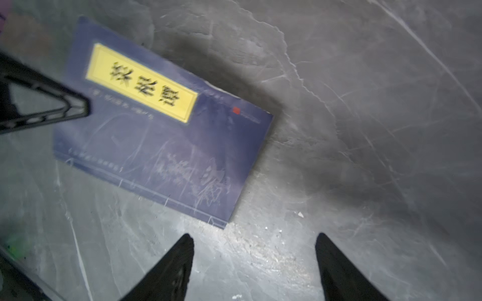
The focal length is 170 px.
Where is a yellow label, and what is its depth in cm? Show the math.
Location: (114, 71)
Opposite edges: (133, 99), (147, 68)
Size in the image = √((147 − 133)² + (99 − 68)²) = 34 px
Actual size ≈ 3.0 cm
Distance from the camera = focal length × actual size ÷ size in the image = 170 × 3.0 ÷ 34 = 15.0 cm
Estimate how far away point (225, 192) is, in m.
0.184
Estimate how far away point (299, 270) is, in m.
0.076
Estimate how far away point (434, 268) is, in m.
0.153
